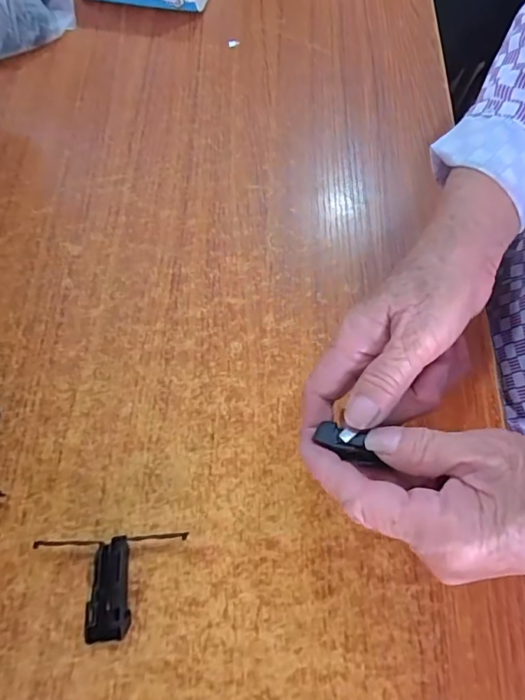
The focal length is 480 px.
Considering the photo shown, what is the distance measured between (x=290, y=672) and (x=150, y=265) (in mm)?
267

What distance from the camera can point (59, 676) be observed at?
307 millimetres

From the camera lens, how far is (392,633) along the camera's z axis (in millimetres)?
287

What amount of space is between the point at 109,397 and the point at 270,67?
1.036 feet

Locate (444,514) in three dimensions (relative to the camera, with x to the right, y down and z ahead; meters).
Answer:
(0.079, 0.066, 0.208)

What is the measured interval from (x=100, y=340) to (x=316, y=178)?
206 millimetres

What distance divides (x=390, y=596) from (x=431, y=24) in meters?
0.47

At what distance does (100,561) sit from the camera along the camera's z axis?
309 mm

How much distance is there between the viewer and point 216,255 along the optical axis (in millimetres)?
363

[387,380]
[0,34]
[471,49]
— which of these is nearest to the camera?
[387,380]

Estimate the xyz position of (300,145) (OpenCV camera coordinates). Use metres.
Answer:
(0.032, -0.177, 0.381)

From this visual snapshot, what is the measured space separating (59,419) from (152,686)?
160 mm

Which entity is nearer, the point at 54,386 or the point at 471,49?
the point at 54,386

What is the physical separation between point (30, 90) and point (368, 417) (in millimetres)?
428

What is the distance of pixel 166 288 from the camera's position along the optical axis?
361mm

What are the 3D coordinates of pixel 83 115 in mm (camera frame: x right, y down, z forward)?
(-158, -213, 416)

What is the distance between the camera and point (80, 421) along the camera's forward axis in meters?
0.34

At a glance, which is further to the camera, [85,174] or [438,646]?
[85,174]

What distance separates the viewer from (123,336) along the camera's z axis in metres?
0.35

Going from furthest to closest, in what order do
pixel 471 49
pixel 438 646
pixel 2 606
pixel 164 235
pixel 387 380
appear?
pixel 471 49 > pixel 164 235 > pixel 2 606 > pixel 438 646 > pixel 387 380

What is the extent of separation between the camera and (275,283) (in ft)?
1.15

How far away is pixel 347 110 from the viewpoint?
38.4cm

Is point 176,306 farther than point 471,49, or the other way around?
point 471,49
